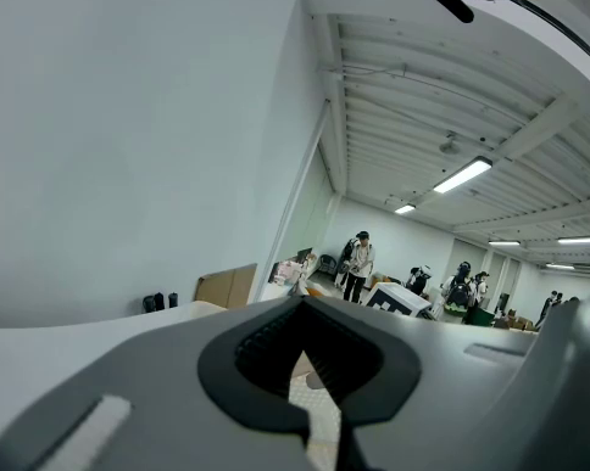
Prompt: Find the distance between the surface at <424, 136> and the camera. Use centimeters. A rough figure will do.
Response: About 172 cm.

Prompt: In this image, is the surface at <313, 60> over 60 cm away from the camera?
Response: Yes.

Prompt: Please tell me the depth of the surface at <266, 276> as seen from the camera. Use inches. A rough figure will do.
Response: About 70 in.

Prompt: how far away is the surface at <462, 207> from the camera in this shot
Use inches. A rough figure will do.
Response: About 122 in.

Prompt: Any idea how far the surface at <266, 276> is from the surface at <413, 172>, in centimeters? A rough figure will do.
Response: About 290 cm.

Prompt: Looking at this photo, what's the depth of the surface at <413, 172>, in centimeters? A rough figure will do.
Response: About 268 cm.

